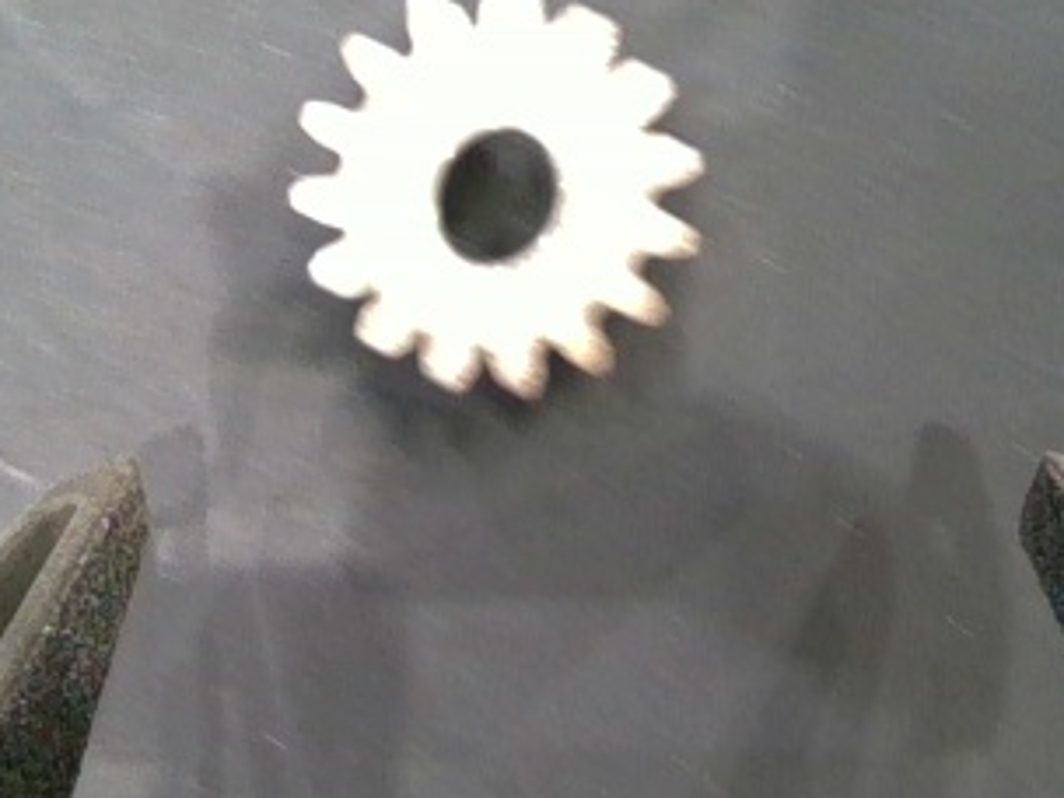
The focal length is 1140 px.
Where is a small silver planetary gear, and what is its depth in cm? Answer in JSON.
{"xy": [509, 169], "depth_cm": 14.4}
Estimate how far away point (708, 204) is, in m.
0.145
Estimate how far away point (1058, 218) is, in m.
0.145
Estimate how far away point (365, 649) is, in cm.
16.2
